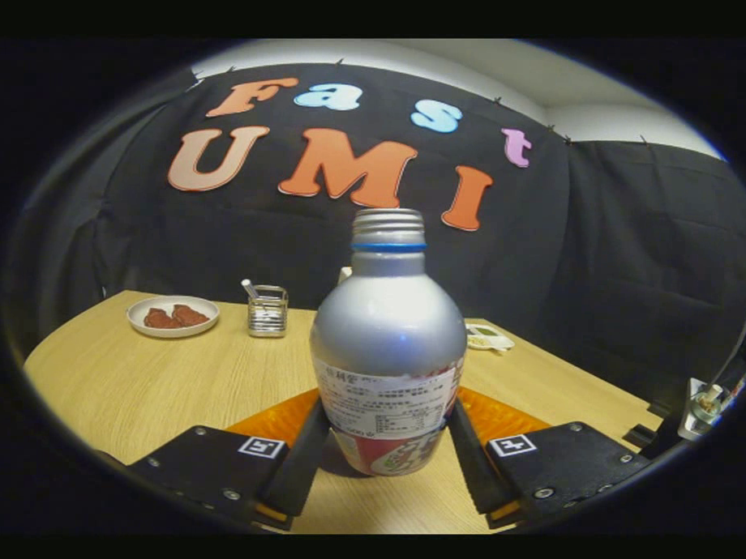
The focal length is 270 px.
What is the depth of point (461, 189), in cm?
62.7
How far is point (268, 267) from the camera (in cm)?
60.5
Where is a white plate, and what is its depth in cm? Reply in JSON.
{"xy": [202, 305], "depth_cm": 47.0}
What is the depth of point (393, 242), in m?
0.09
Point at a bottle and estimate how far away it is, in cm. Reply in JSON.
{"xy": [386, 336], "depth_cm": 8.5}
